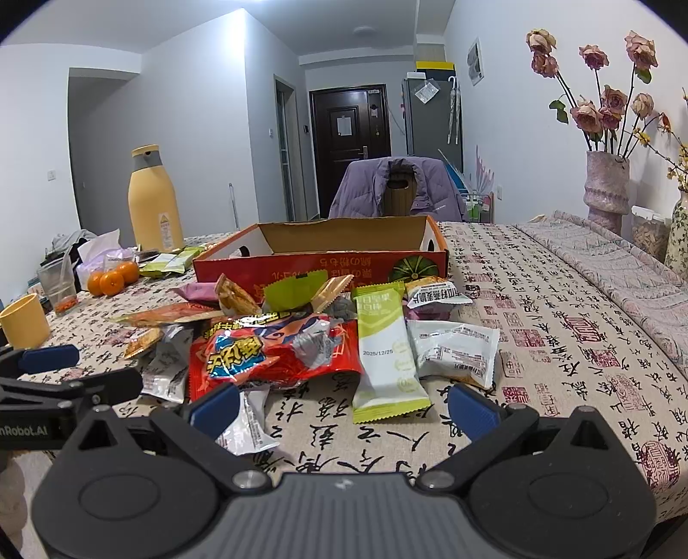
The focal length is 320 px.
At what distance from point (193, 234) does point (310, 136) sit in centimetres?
254.8

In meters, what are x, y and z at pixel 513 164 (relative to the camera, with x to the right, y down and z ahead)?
(0.947, -0.822, 1.488)

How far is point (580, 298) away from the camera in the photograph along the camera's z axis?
0.36 meters

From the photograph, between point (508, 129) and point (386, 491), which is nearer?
point (386, 491)

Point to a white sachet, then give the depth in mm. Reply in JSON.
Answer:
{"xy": [456, 348], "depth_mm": 252}

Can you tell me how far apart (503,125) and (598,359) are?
6.126 ft

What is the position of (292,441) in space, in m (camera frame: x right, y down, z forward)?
(-0.036, 0.090, 0.207)

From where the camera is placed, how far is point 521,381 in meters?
0.24

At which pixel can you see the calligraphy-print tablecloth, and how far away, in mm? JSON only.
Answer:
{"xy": [538, 309], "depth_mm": 344}

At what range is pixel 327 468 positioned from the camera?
0.606ft

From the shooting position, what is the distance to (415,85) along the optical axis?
2.52 meters

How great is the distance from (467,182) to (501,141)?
104.5 cm

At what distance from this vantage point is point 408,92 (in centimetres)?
256.3

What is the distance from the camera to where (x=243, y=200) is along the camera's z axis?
282.5cm

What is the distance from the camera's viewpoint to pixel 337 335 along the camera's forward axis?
256 mm

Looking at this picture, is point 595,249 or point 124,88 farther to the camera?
point 124,88

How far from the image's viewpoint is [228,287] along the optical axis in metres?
0.31

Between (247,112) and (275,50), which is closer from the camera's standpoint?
(247,112)

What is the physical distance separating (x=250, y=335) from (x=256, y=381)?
4.4cm

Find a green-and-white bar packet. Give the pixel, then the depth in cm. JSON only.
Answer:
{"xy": [385, 356], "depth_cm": 24.8}
